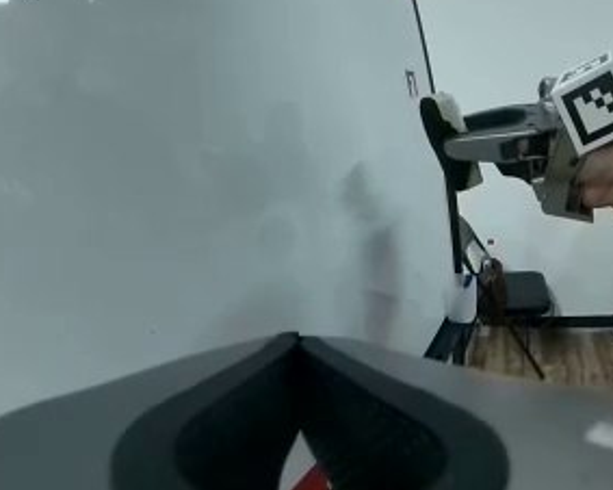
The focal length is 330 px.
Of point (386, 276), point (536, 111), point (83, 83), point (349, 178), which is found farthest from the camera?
point (386, 276)

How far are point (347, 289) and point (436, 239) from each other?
38.0 cm

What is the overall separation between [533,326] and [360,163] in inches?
68.87

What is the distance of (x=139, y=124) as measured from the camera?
0.21 m

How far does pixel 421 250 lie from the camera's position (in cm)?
65.6

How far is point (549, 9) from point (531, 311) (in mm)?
1542

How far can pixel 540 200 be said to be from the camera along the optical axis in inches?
12.55

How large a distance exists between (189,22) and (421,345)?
0.70 metres

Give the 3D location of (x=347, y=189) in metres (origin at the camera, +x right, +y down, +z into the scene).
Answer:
(0.055, -0.073, 0.430)

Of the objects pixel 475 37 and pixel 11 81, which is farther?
pixel 475 37

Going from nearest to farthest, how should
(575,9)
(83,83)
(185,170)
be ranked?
(83,83) < (185,170) < (575,9)

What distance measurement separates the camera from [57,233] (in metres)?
0.18

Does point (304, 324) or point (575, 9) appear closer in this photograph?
point (304, 324)

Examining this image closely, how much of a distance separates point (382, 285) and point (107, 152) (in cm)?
43.6

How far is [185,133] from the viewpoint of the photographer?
9.49 inches

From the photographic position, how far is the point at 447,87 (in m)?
1.65

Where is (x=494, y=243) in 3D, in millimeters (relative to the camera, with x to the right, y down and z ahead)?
(1099, 25, 1803)

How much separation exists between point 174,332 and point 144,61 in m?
0.21

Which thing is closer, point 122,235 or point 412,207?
point 122,235

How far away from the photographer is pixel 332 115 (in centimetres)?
39.5

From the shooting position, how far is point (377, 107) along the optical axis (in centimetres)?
49.5

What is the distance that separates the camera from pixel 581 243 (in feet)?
5.09

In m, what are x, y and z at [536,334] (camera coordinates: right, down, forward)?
(1.318, 0.565, 1.722)
